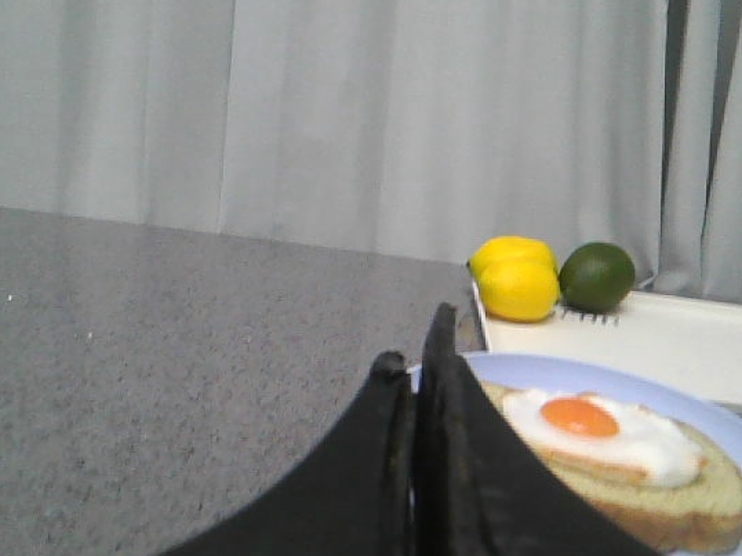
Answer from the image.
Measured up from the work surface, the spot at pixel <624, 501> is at 24 mm.
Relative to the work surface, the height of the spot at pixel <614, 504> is 23 mm.
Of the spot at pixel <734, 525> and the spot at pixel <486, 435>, the spot at pixel <486, 435> is higher.
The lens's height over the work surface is 191 mm.
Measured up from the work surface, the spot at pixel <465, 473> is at 150 mm.
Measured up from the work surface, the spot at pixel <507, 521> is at 152 mm.
